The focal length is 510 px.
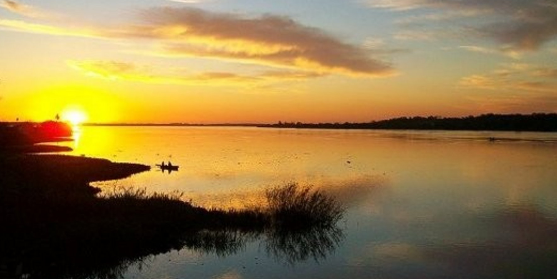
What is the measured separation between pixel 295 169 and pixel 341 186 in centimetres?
2003

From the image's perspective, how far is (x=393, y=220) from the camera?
35.1 meters

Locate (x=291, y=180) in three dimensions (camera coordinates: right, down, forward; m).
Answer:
(1.48, 4.70, 58.93)

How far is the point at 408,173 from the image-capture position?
6893cm

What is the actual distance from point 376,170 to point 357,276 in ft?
169

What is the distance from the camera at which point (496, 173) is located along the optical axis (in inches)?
2679

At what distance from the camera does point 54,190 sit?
33720 mm

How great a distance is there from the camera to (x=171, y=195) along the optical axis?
36.7 metres

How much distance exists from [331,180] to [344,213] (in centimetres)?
2158

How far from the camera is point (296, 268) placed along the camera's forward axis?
78.3 ft

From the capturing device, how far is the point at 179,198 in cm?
3633

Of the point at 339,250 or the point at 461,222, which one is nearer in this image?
the point at 339,250

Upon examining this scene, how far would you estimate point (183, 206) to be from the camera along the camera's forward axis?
3151cm

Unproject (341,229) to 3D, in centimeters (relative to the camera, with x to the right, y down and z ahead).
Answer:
(395, 556, 3167)

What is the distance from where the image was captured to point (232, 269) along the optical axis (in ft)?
75.6

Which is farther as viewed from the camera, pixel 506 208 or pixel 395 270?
pixel 506 208

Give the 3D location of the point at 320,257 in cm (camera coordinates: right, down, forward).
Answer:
(208, 589, 2549)

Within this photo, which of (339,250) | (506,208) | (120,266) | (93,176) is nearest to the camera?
(120,266)

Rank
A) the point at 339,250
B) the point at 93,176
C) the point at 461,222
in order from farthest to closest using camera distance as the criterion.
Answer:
the point at 93,176, the point at 461,222, the point at 339,250

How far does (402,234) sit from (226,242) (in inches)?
433

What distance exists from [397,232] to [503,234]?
20.5ft

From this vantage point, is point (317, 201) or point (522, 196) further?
point (522, 196)

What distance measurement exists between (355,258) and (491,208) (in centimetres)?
2106
